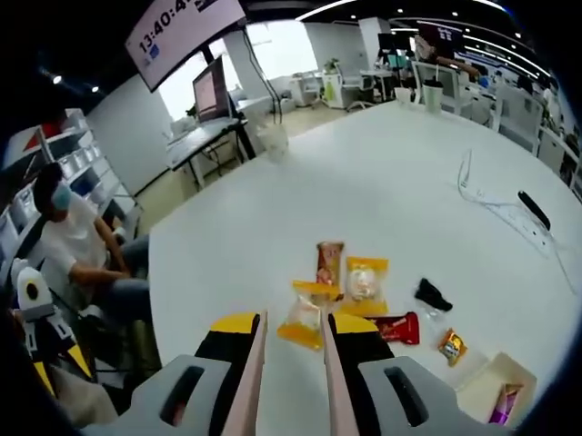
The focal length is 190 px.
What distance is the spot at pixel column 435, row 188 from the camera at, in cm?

Maybe 27.6cm.

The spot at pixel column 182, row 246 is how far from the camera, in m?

0.347m, roughly.

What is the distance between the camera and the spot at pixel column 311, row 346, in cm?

Approximately 17.5cm.

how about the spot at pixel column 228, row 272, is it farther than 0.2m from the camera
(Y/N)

Y

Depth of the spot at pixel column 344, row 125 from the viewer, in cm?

Approximately 55.9cm.

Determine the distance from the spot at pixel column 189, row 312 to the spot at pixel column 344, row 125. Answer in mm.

I get 646mm.

